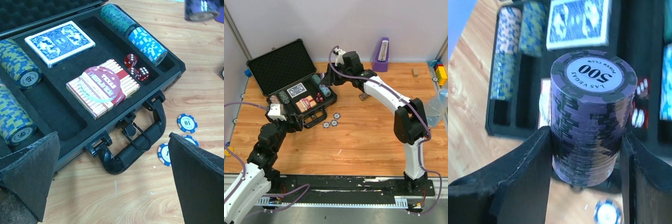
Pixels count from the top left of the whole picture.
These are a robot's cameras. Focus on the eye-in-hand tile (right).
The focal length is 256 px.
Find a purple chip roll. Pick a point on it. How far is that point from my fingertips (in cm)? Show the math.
Where the fingertips would meet: at (586, 134), depth ≈ 14.9 cm
Purple chip roll: at (588, 116), depth ≈ 10.8 cm
Ahead = object depth − fingertip depth = 10.8 − 14.9 = -4.1 cm
Right of the fingertips ≈ 0.2 cm
Down from the fingertips ≈ -1.2 cm
Straight-line distance = √(ahead² + right² + down²) = √((-4.1)² + 0.2² + (-1.2)²) = 4.3 cm
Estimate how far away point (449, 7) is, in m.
0.537
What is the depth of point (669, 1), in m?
0.249
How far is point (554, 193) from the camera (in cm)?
38.1
